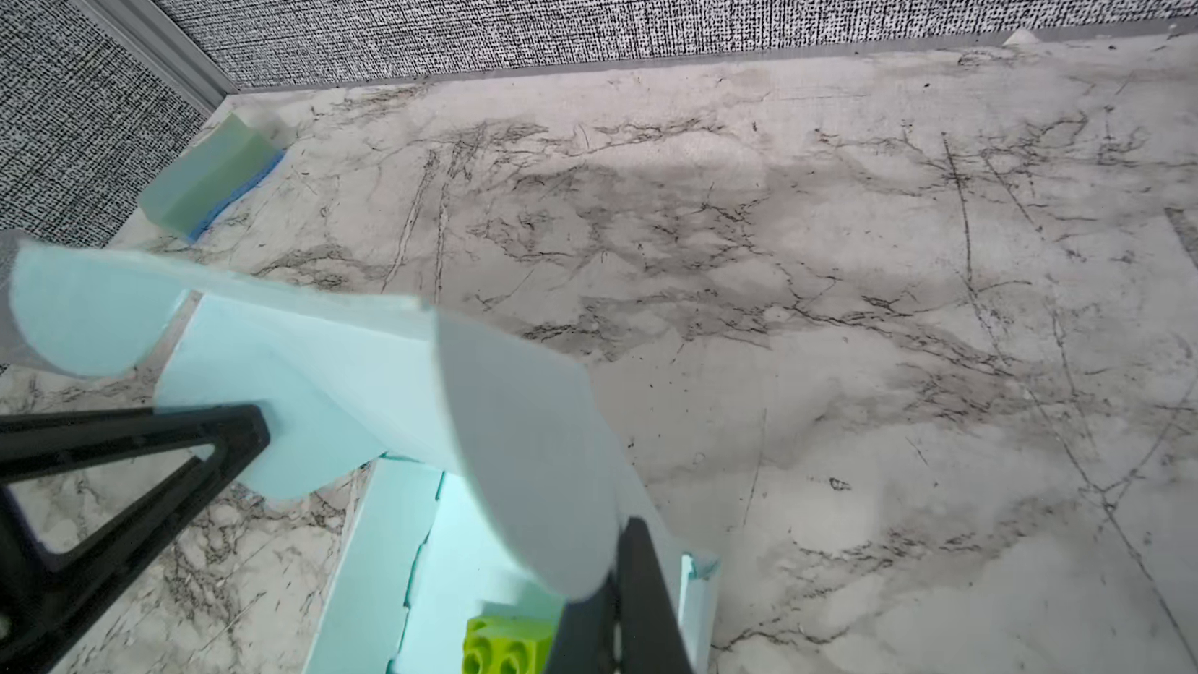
- Can the hand, opened 13 centimetres, get around the teal sponge block at pixel 205,177?
- yes
- Depth to the teal sponge block at pixel 205,177, please.
- 43.0 centimetres
